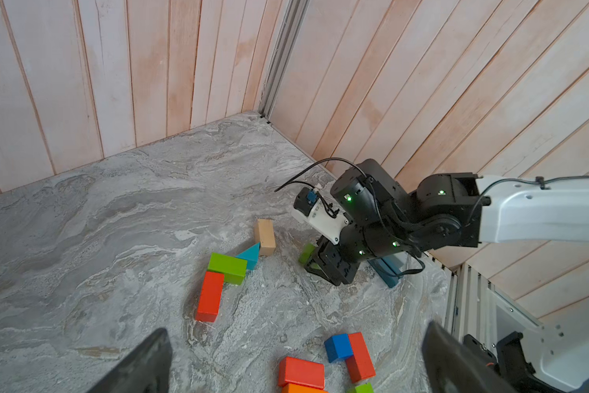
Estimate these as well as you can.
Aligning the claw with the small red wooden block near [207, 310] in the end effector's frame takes 0.125m left and 0.227m down.
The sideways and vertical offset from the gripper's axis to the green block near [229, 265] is 0.109m left and 0.213m down.
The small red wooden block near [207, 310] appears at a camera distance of 0.373m.
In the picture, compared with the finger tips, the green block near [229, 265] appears higher.
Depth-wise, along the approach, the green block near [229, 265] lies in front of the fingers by 0.264m.
